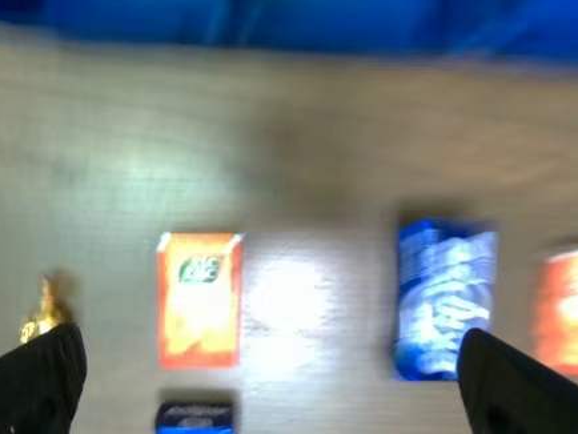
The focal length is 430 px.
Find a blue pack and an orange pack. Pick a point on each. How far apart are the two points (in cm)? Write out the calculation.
Blue pack: pixel (445, 300), depth ≈ 21.6 cm
Orange pack: pixel (201, 296), depth ≈ 22.5 cm
Gap in the image plane ≈ 12.3 cm
Depth gap = 22.5 − 21.6 = 0.9 cm
Straight-line distance = √(gap in the image plane² + depth gap²) = √(12.3² + 0.9²) = 12.3 cm
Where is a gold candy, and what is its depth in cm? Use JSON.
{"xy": [47, 313], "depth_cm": 22.1}
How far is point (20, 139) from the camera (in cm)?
21.7
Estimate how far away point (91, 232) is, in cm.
22.2
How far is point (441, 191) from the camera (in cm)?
23.6
